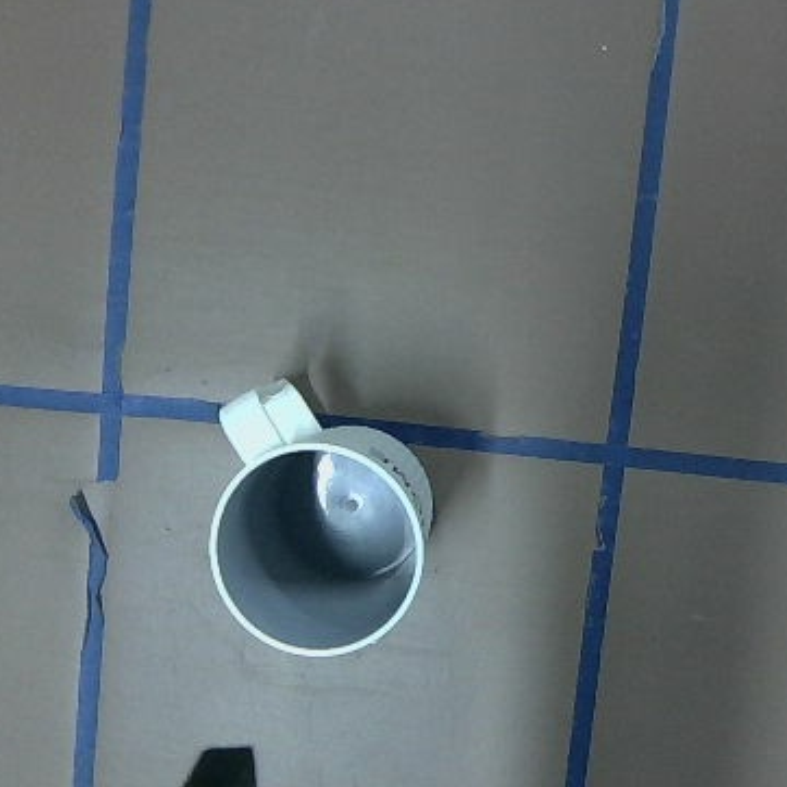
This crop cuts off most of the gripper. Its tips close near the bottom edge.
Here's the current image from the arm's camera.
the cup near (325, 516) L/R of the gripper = Left
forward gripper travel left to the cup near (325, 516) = 31.7 centimeters
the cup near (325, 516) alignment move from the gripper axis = 8.7 centimeters to the left and 2.9 centimeters down
